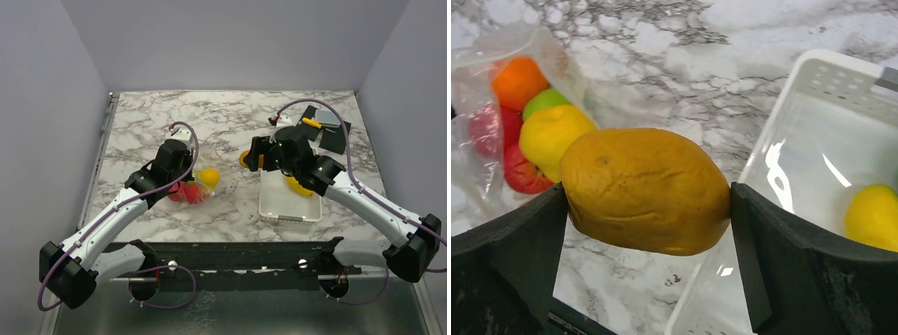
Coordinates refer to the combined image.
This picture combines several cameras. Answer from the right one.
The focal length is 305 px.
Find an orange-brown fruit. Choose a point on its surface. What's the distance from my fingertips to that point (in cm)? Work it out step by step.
Where the fingertips would meet: at (654, 191), depth ≈ 14.9 cm
Orange-brown fruit: at (645, 184), depth ≈ 12.7 cm
Forward = object depth - fingertip depth = 12.7 - 14.9 = -2.2 cm
Right of the fingertips ≈ -0.3 cm
Down from the fingertips ≈ -0.6 cm
Total distance = √(forward² + right² + down²) = √((-2.2)² + (-0.3)² + (-0.6)²) = 2.3 cm
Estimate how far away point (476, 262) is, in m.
0.07
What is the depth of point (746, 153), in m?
0.35
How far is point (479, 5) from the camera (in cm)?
48.4
